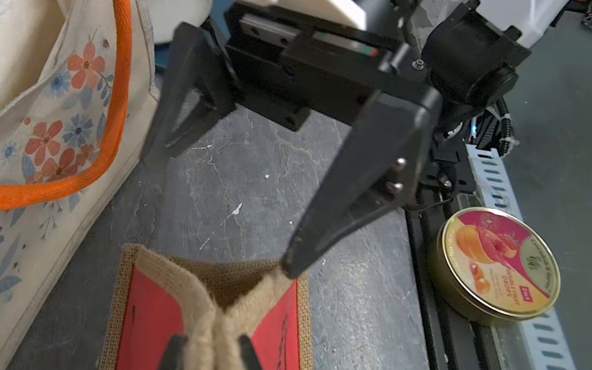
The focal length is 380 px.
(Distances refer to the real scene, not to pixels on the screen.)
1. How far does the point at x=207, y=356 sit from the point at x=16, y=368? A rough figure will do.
33cm.
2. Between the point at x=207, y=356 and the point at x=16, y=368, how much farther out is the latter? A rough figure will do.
22cm.
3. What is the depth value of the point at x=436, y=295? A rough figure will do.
43cm.
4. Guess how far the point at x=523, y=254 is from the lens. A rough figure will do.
42cm.
